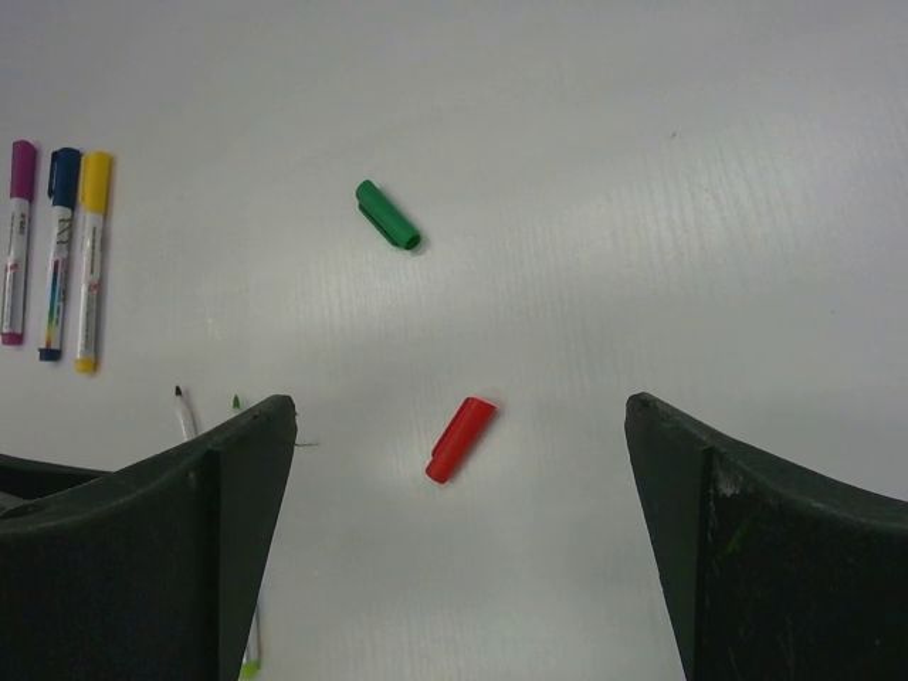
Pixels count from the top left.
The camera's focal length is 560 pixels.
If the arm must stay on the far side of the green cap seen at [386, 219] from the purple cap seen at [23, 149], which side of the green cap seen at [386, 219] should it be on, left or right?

right

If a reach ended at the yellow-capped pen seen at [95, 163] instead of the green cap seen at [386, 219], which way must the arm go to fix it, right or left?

right

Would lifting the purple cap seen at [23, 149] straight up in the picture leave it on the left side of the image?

yes

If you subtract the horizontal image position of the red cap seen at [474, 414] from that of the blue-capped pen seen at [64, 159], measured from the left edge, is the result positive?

no

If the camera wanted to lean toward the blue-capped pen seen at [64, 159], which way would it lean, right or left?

left

